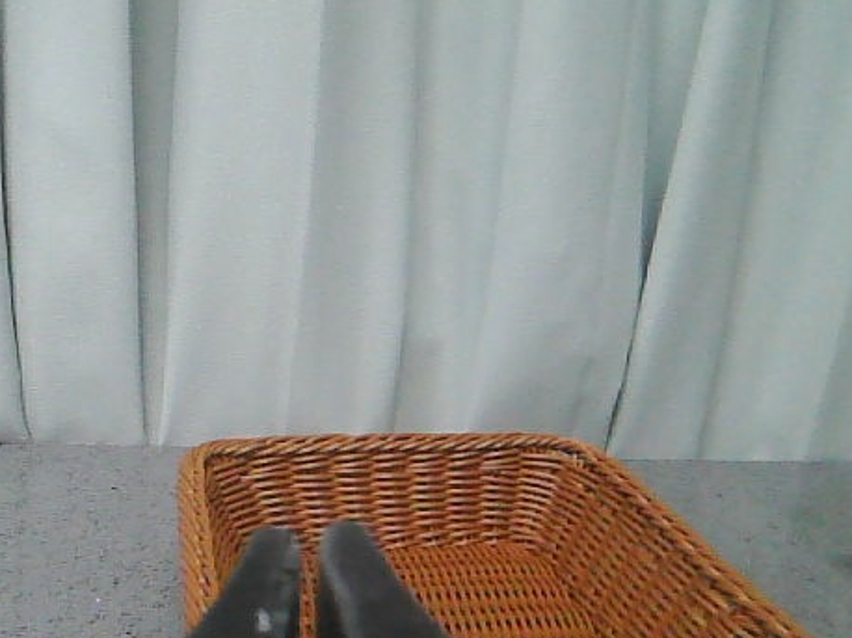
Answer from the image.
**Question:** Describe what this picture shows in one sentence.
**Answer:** A brown wicker basket sits on a speckled grey surface in front of a pale curtain, with two dark gripper fingers reaching in from the bottom of the view.

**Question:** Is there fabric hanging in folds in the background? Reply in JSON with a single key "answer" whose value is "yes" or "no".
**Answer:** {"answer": "yes"}

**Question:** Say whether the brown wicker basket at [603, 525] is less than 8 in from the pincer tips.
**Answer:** No

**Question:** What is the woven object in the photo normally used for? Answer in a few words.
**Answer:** Holding or carrying things

